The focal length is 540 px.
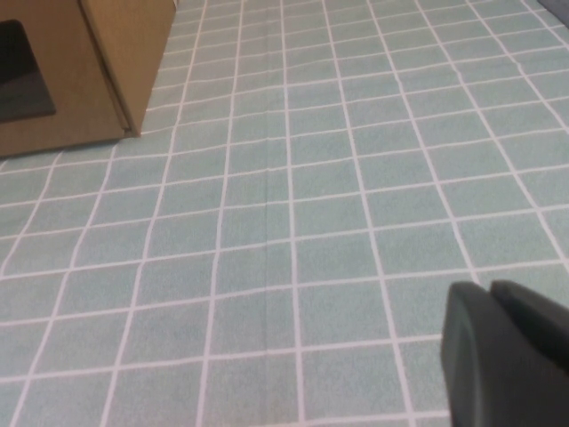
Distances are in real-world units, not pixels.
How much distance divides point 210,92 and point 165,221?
184 millimetres

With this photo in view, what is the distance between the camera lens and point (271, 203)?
362 mm

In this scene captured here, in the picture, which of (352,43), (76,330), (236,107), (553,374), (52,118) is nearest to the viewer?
(553,374)

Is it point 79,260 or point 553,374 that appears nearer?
point 553,374

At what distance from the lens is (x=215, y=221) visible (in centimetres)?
35.8

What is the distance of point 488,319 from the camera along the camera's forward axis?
89 mm

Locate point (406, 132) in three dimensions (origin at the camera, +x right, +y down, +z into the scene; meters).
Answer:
(0.096, -0.065, 0.401)

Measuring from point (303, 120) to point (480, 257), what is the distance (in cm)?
19.6

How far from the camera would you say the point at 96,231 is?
0.369m

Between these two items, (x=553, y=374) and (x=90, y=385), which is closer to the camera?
(x=553, y=374)

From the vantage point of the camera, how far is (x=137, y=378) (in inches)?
10.72

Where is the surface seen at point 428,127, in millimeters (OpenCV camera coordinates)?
(113, -68, 401)

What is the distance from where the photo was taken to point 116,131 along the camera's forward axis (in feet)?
1.459

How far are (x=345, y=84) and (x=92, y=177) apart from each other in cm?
22.6

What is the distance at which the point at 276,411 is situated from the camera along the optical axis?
0.246m

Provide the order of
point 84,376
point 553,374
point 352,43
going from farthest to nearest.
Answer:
point 352,43, point 84,376, point 553,374

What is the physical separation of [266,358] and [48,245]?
0.186 meters

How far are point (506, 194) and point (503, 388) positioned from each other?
298 mm

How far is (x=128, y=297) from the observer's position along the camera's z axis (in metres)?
0.316

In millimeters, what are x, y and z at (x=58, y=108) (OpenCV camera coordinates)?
(-173, -88, 429)

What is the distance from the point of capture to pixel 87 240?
0.363 m

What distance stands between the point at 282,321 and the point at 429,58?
312mm
